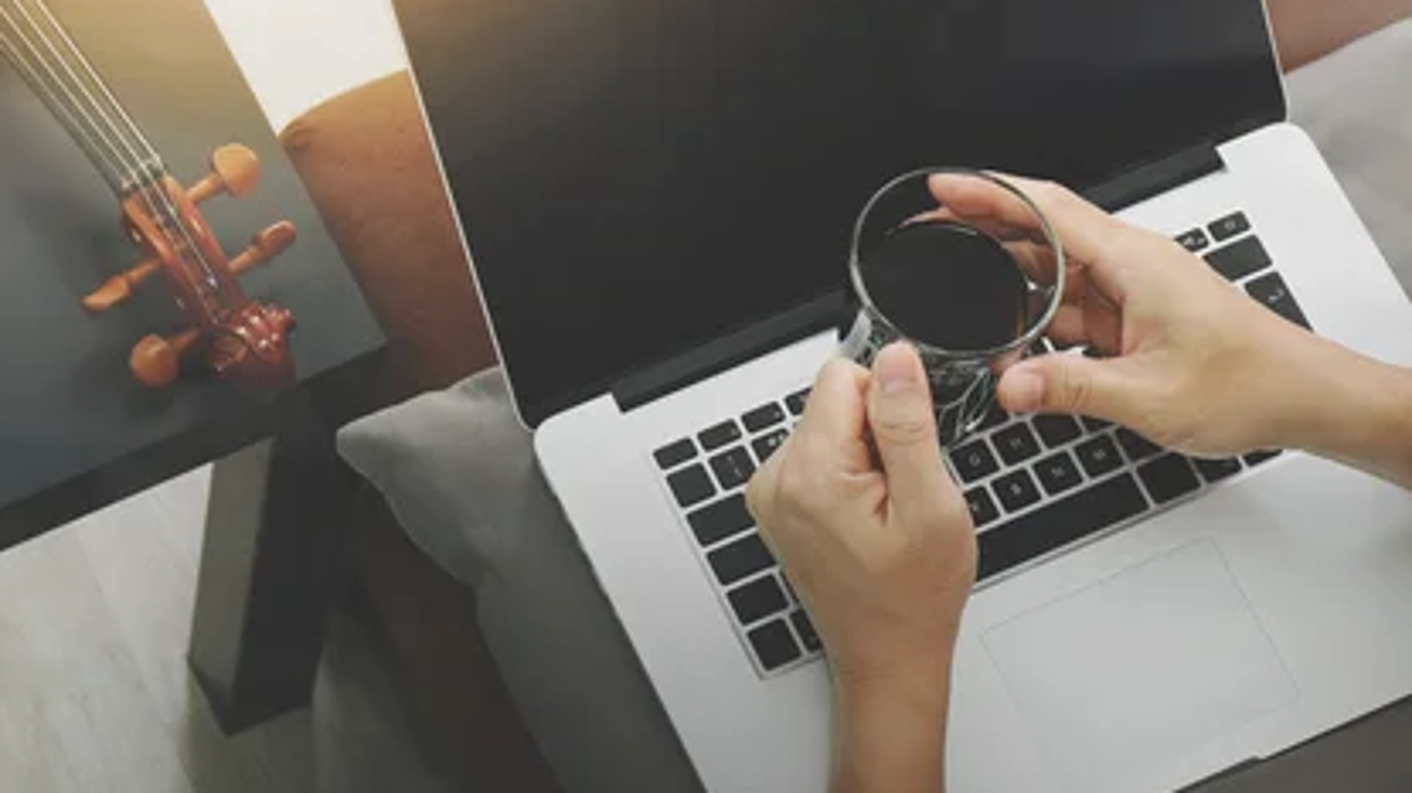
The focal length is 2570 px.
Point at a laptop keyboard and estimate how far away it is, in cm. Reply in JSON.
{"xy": [995, 478], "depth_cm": 108.9}
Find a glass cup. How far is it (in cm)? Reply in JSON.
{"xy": [950, 294], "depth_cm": 95.7}
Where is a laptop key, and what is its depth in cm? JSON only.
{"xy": [1059, 525], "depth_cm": 108.7}
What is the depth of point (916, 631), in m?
0.992
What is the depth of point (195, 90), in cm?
114.1
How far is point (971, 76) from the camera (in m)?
1.111
